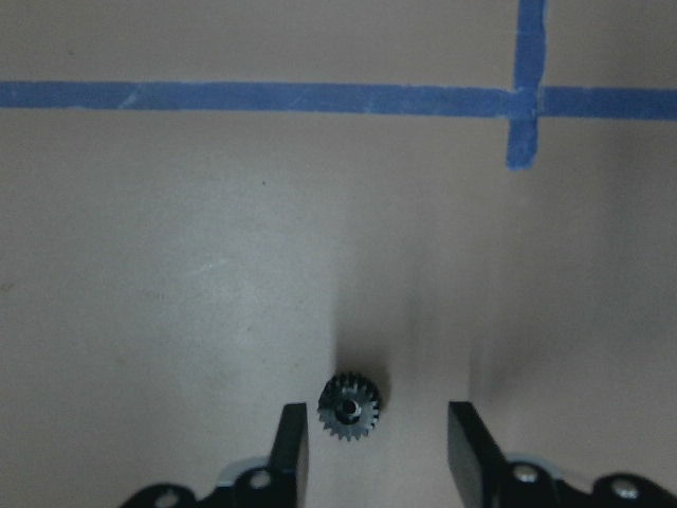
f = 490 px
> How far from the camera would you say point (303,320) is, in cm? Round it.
18cm.
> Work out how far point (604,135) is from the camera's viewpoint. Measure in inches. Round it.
6in.
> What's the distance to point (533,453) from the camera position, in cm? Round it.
17cm.
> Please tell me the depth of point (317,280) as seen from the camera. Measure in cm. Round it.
18cm.
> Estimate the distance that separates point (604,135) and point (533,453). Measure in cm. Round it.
11cm.
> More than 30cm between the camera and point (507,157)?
No.
